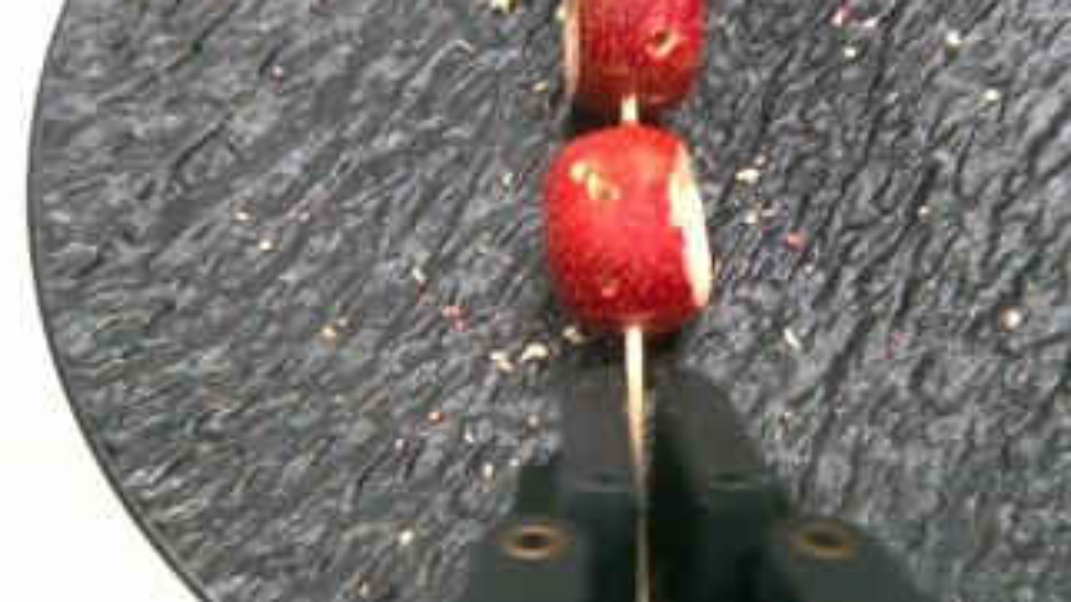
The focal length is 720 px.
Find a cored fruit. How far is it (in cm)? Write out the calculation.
Pixel: (623, 211)
Edges: (608, 131), (641, 328)
Size in pixels = sqrt((641 - 608)^2 + (328 - 131)^2) = 200 px
True size: about 2.6 cm
Distance from the camera = focal length * true size / size in pixels = 720 * 2.6 / 200 = 9.4 cm
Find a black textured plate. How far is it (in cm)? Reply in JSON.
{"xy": [979, 327], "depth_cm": 12.6}
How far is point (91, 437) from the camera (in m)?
0.102
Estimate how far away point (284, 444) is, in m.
0.109
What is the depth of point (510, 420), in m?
0.118
